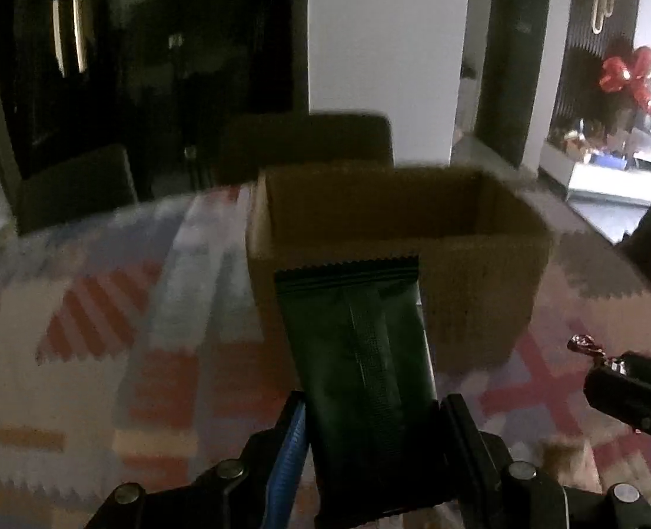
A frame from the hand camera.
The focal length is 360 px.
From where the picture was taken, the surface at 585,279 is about 0.4 meters away.
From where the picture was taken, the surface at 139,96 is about 1.3 meters away.
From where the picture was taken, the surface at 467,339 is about 0.3 meters away.
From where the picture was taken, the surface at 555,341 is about 0.3 meters away.
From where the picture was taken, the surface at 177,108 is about 1.3 meters away.
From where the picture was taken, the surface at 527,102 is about 2.4 meters away.
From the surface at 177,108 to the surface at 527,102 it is 2.6 meters.
